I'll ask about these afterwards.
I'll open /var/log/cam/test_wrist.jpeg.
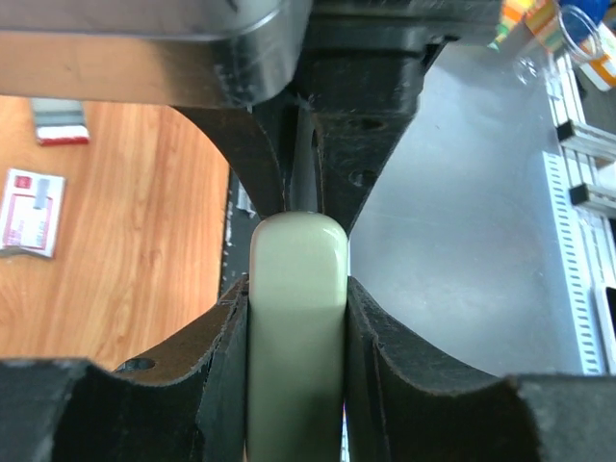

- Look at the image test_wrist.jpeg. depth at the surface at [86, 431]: 3.5 centimeters
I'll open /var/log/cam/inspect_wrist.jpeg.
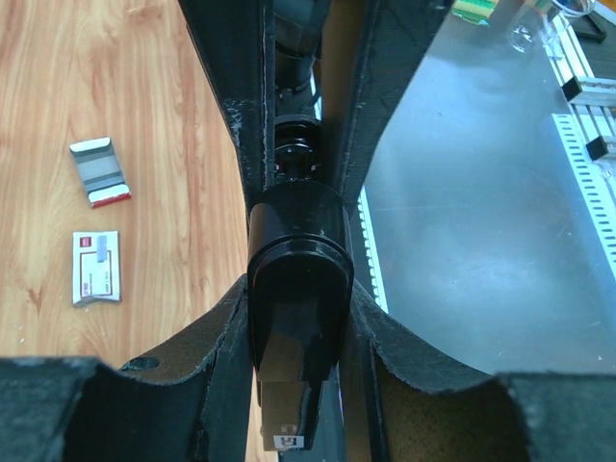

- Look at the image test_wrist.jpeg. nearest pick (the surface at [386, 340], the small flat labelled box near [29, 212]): the surface at [386, 340]
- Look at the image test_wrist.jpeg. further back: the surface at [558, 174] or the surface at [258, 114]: the surface at [558, 174]
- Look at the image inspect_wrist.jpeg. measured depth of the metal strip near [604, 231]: 57.9 centimeters
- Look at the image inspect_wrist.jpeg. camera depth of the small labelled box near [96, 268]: 37.3 centimeters
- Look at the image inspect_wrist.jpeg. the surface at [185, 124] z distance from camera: 46.5 centimeters
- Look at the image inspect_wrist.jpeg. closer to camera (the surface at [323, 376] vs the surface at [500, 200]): the surface at [323, 376]
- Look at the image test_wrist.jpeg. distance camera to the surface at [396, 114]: 8.9 centimeters
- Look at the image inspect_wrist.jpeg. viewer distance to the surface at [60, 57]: 45.4 centimeters
